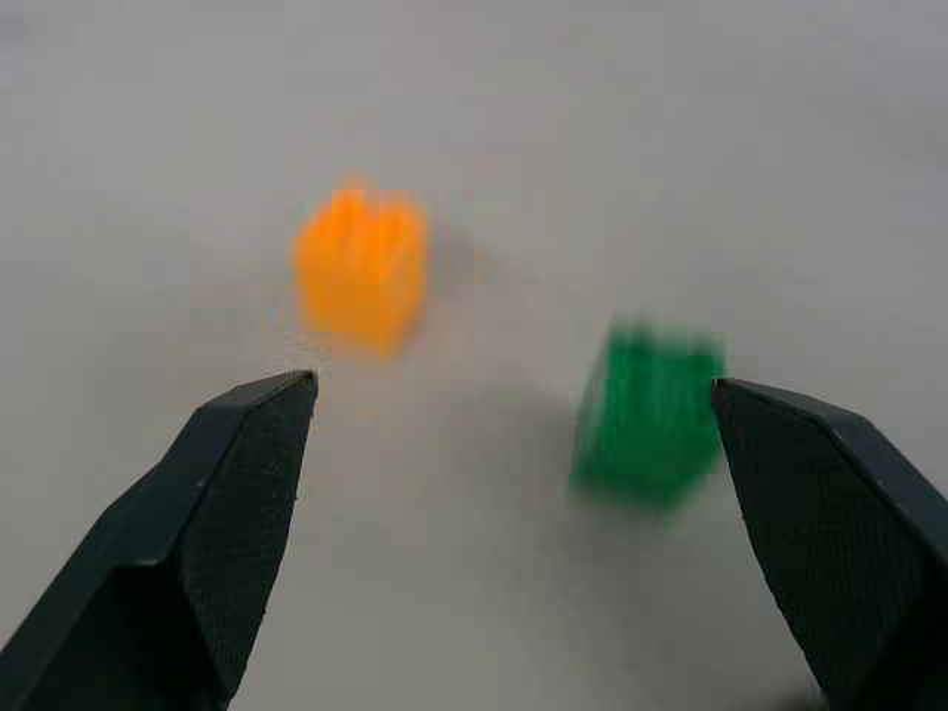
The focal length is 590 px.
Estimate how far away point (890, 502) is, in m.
0.062
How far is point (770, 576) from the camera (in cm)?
8.1
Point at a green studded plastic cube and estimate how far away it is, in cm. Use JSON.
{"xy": [646, 430], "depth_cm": 14.4}
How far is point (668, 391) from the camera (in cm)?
15.0
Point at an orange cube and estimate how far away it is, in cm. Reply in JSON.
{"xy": [360, 255], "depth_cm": 17.9}
